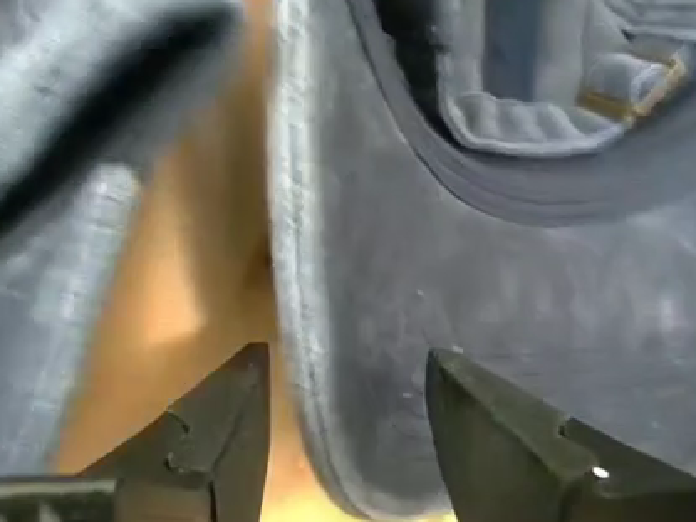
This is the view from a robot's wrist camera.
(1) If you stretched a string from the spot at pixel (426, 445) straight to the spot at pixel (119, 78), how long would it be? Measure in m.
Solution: Going straight from the spot at pixel (426, 445) to the spot at pixel (119, 78) covers 0.108 meters.
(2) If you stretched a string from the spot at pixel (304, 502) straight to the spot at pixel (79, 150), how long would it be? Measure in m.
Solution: Going straight from the spot at pixel (304, 502) to the spot at pixel (79, 150) covers 0.099 meters.
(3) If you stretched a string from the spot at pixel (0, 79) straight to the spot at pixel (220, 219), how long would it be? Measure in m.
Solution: Going straight from the spot at pixel (0, 79) to the spot at pixel (220, 219) covers 0.059 meters.
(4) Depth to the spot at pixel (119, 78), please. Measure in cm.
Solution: The distance from the camera to the spot at pixel (119, 78) is 7.6 centimeters.
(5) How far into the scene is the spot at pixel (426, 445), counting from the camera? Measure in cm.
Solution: The spot at pixel (426, 445) appears at a camera distance of 13.7 centimeters.
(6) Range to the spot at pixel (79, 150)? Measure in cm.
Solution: The depth of the spot at pixel (79, 150) is 8.0 centimeters.
